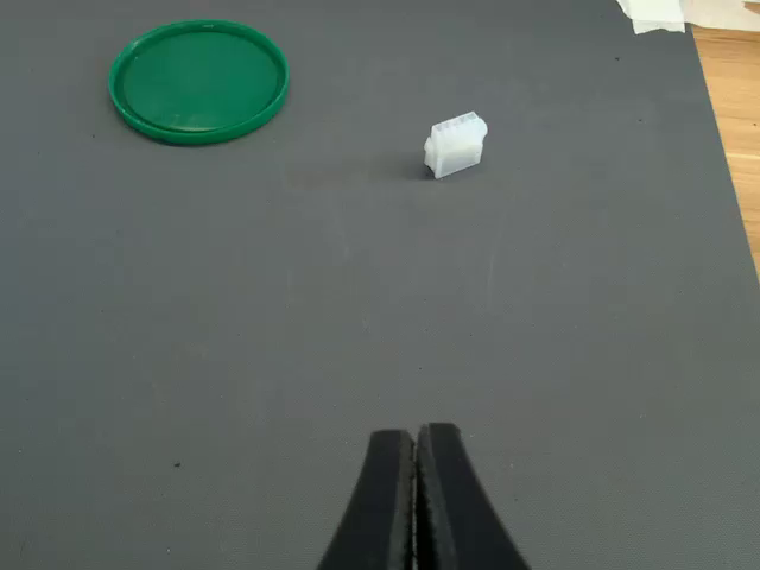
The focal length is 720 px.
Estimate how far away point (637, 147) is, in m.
0.357
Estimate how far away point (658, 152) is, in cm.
35.6
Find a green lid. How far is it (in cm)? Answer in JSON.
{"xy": [197, 80], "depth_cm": 36.6}
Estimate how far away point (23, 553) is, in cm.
23.6
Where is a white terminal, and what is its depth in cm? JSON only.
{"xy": [457, 146], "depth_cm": 33.3}
